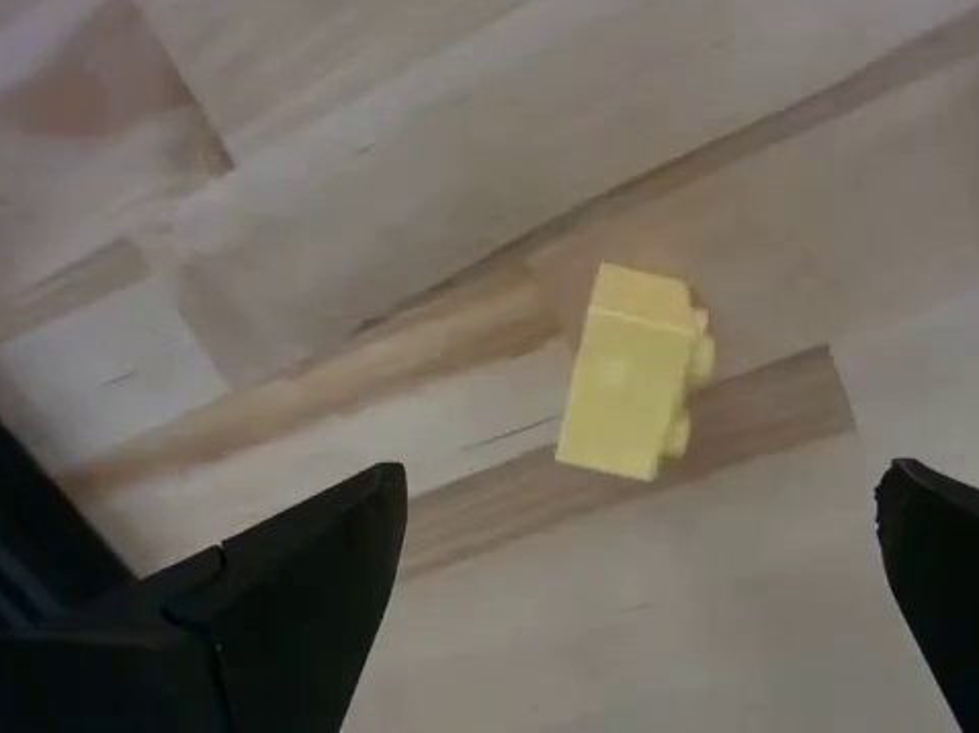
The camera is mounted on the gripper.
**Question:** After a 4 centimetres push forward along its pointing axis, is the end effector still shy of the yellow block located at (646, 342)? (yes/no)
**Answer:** no

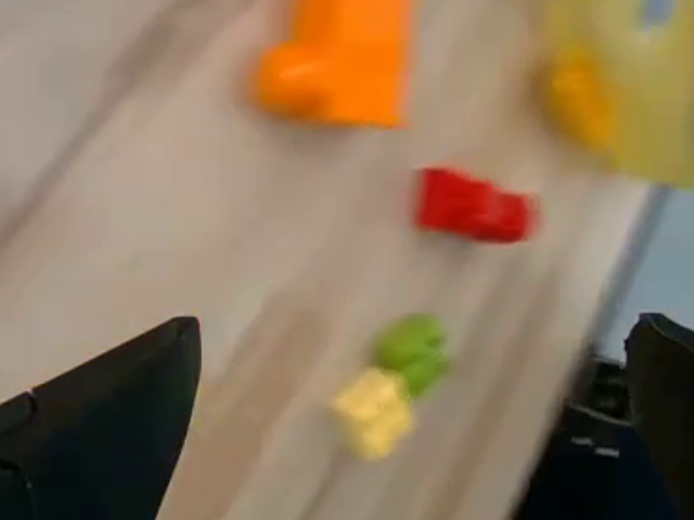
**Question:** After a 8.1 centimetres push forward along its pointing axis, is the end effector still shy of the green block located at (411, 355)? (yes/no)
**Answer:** yes

